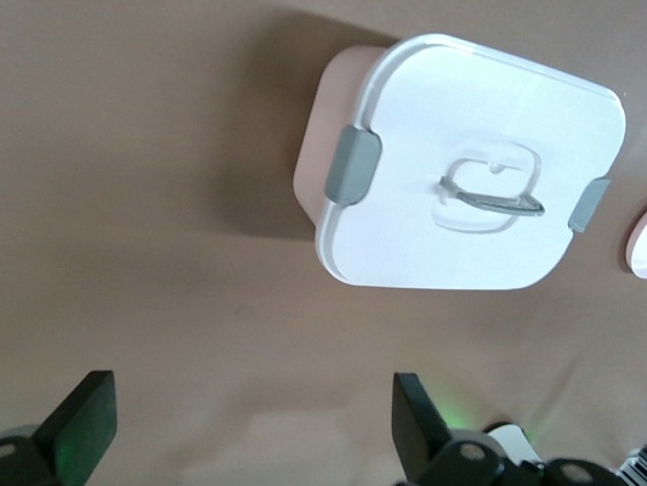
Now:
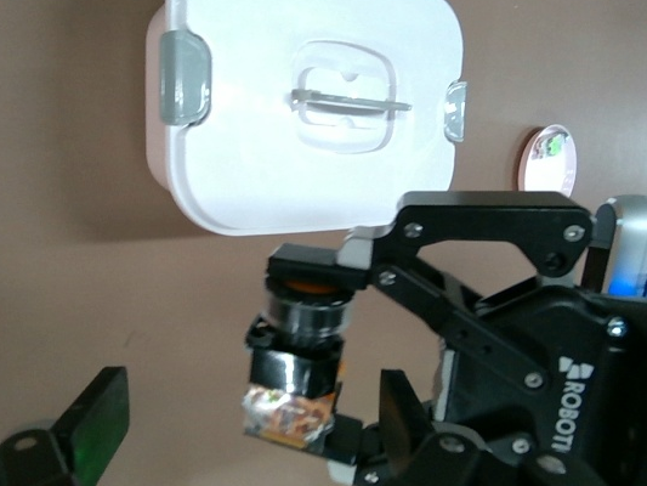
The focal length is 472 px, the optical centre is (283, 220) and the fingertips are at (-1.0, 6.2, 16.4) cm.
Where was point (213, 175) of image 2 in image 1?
[352, 243]
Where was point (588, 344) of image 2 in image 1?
out of view
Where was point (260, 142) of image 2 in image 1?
[399, 219]
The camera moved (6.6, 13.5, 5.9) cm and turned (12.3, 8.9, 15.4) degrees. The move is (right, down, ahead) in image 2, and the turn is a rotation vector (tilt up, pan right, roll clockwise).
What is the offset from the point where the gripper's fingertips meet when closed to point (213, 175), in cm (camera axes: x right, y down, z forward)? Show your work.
Same point in image 1: (352, 243)
Lens distortion: small
With the camera's turn undone = (352, 243) rotated by (-12.3, -8.9, -15.4) degrees = (297, 335)
Parallax in y = 335 - 175 = 160 px
Pixels from centre = 335 - 220 = 115 px
Depth = (focal length · move down - pixels from centre · move ahead) / parallax = (472 · 13.5 - 115 · 5.9) / 160 = (6372 - 678.5) / 160 = 5693.5 / 160 = 35.6 cm
Right of the camera = (x - centre x) · depth / focal length = (213 - 283) · 35.6 / 472 = -5.3 cm
Down from the camera = (y - centre y) · depth / focal length = (175 - 220) · 35.6 / 472 = -3.4 cm
Offset = (right, down, depth) - fingertips = (-5.3, -3.4, 35.6) - (-1.0, 6.2, 16.4) = (-4.3, -9.6, 19.2) cm
Would closing now pinch that exact spot? no
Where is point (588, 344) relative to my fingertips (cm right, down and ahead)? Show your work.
Same point in image 1: out of view, so can't triangulate
Estimated depth ≈ 16.1 cm
Right of the camera = (x - centre x) · depth / focal length = (588 - 283) · 16.1 / 472 = 10.4 cm
Down from the camera = (y - centre y) · depth / focal length = (344 - 220) · 16.1 / 472 = 4.2 cm
Offset = (right, down, depth) - fingertips = (10.4, 4.2, 16.1) - (-1.0, 6.2, 16.4) = (11.4, -2.0, -0.3) cm
Would closing now pinch that exact spot? no
